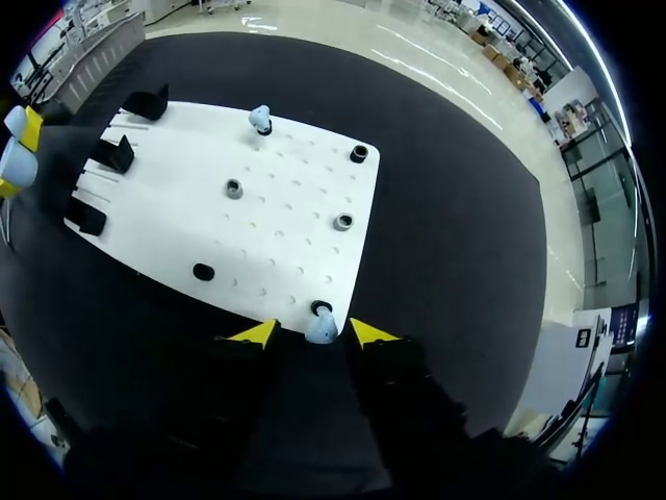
What distance separates pixel (133, 244) from the light blue earbud at (321, 329)?
Answer: 6.0 in
Guess how far the light blue earbud at (321, 329) is from the lens.
Answer: 4.3 in
So how far away from us is the board at (292, 261) in this picture?
Answer: 5.8 in
How far off is pixel (133, 244) from whoever took this picture?
Answer: 4.9 in
Range to pixel (249, 63)?
Answer: 7.3 in
Tell me the distance from the viewpoint to pixel (321, 146).
Answer: 6.6 in
